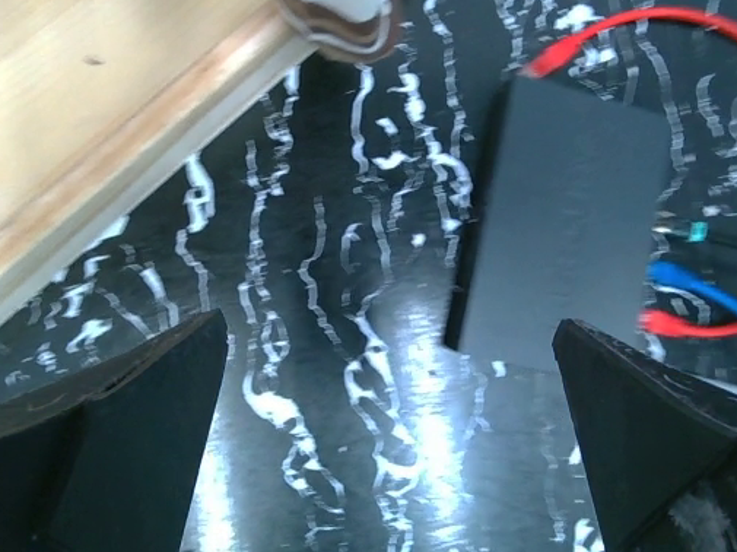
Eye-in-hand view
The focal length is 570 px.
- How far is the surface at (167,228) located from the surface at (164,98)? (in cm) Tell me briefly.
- approx 7.5 centimeters
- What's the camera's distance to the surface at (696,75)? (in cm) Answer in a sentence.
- The depth is 34.6 centimeters.
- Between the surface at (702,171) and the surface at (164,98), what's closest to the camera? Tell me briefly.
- the surface at (164,98)
